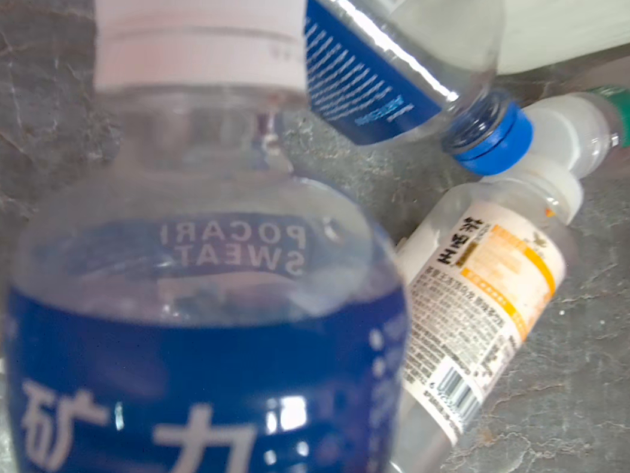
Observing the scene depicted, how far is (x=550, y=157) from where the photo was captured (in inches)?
8.87

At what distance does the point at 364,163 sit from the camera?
0.700 ft

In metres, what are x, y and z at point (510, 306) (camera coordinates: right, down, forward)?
(0.070, 0.025, 0.178)

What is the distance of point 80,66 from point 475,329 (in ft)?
0.59

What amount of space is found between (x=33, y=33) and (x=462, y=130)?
0.18 m

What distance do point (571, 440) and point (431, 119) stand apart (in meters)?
0.24

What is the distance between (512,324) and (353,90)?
10.3 centimetres

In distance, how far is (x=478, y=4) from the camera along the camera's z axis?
16.4 cm

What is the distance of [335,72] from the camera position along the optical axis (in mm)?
150

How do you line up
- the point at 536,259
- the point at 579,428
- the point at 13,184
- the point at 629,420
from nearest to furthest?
the point at 13,184
the point at 536,259
the point at 579,428
the point at 629,420

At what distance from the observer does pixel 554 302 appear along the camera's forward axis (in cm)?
28.8

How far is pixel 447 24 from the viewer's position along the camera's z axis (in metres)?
0.15

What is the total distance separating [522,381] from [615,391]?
0.283 feet

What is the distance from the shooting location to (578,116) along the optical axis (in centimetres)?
22.1

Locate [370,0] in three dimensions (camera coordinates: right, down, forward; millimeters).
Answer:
(16, -71, 136)

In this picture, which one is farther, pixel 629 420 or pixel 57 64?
pixel 629 420

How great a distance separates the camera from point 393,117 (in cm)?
16.3

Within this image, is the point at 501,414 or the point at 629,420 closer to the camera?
the point at 501,414

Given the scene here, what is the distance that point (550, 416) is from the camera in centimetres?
28.9

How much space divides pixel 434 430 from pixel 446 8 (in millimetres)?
139

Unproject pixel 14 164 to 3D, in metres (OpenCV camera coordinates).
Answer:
(-0.113, -0.026, 0.130)

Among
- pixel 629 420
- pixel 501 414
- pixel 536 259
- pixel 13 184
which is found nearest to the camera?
pixel 13 184

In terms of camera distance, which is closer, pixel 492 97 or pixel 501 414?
pixel 492 97
